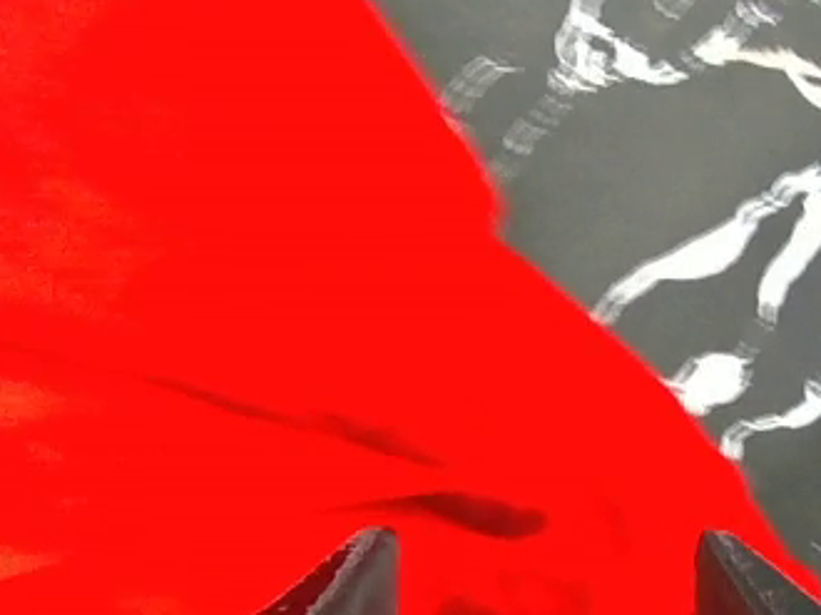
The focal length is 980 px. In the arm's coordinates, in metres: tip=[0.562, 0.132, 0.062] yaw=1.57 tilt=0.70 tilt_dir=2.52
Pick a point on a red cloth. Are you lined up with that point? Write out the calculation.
Red cloth: at (138, 297)
Where the gripper would land if lowered vertically: (439, 460)
Error right in the picture ~ -0.050 m
Error up in the picture ~ 0.036 m
Picture right, in the arm's axes = (cos(yaw), sin(yaw)) = (cos(1.57), sin(1.57)) = (0.001, 1.000)
Picture up, in the arm's axes = (-sin(yaw), cos(yaw)) = (-1.000, 0.001)
Move = error right * picture right + error up * picture up = -0.050 * (0.001, 1.000) + 0.036 * (-1.000, 0.001) = (-0.036, -0.050) m
New position = tip + move = (0.562, 0.132) + (-0.036, -0.050) = (0.526, 0.082) m
Distance to move = sqrt((-0.036)**2 + (-0.050)**2) = 0.062 m
Lined up (within 0.02 m)? 0.062 >= 0.02, so no
